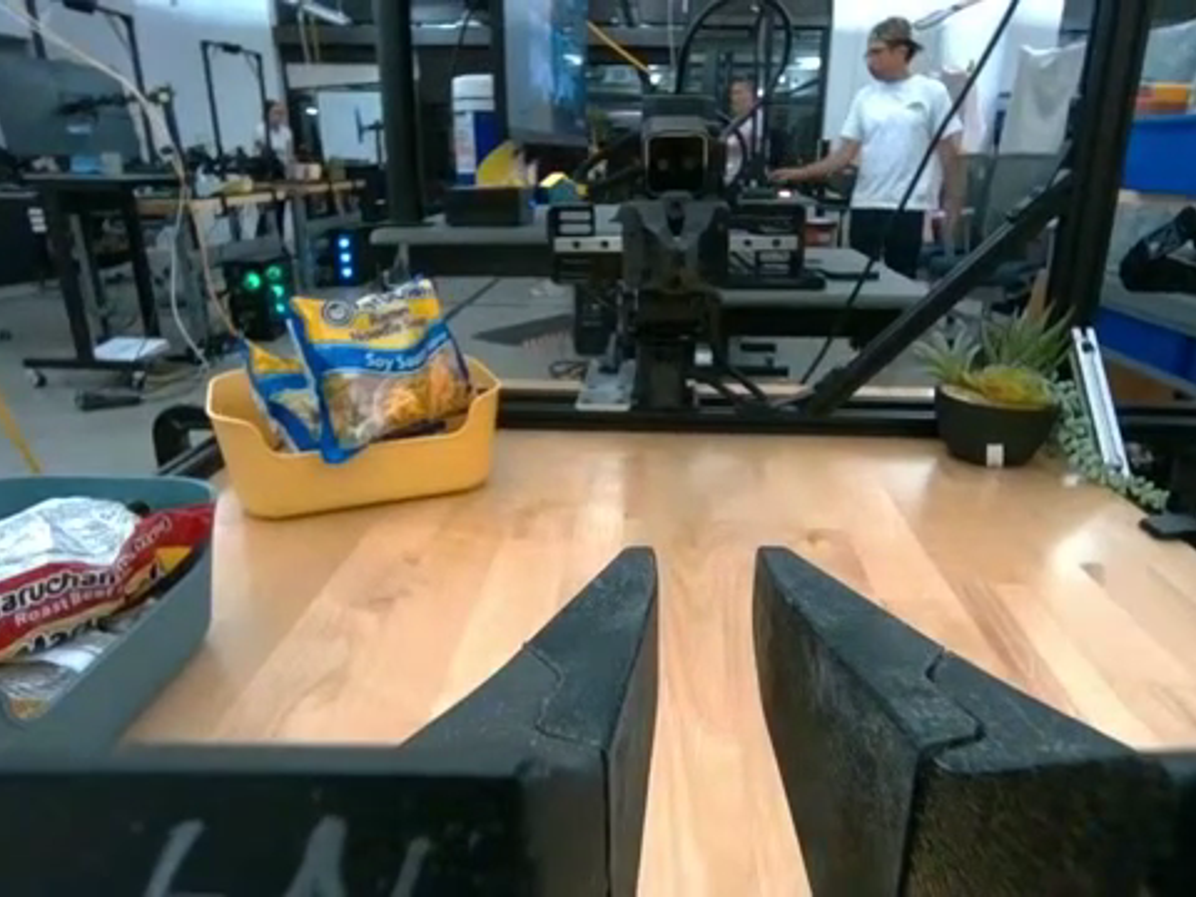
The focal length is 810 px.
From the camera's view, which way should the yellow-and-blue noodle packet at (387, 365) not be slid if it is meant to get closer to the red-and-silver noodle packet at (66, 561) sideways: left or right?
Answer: right
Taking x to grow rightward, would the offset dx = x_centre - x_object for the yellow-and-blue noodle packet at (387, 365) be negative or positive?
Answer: positive
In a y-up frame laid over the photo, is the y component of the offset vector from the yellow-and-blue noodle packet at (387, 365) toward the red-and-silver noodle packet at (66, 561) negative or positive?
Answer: negative
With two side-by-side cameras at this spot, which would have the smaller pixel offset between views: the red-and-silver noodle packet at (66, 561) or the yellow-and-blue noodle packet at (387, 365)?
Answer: the yellow-and-blue noodle packet
